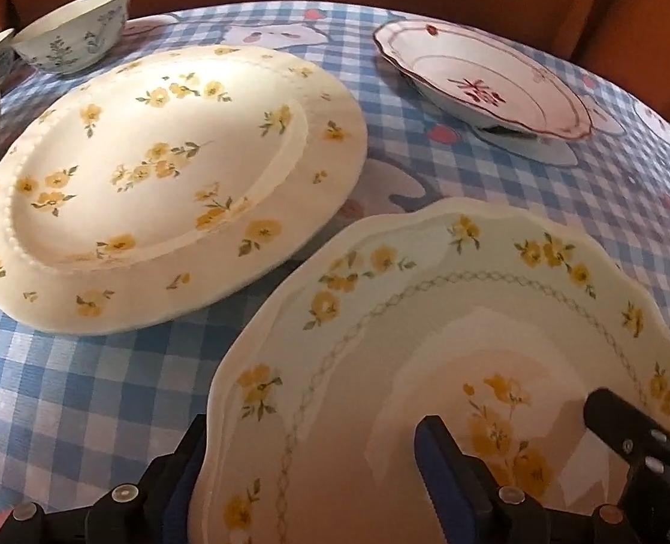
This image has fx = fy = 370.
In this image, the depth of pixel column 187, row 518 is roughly 7.1 centimeters.
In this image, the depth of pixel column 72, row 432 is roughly 10.9 centimeters.
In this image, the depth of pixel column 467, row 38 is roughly 28.0 centimeters.
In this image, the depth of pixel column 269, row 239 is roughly 12.3 centimeters.
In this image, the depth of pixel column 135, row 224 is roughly 15.4 centimeters.
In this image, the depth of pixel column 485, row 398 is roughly 12.8 centimeters.
